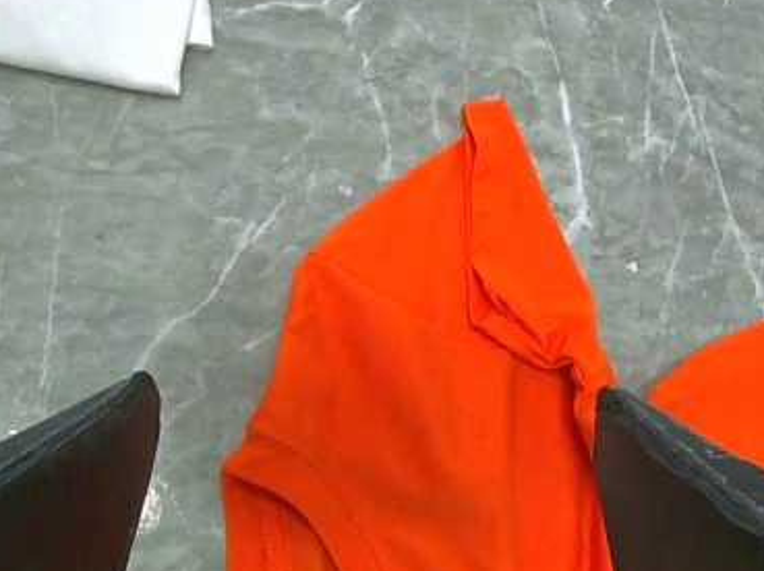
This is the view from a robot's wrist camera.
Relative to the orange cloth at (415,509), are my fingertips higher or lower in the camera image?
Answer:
higher
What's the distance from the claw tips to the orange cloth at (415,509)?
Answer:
~9.7 in
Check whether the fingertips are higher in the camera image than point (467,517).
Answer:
yes
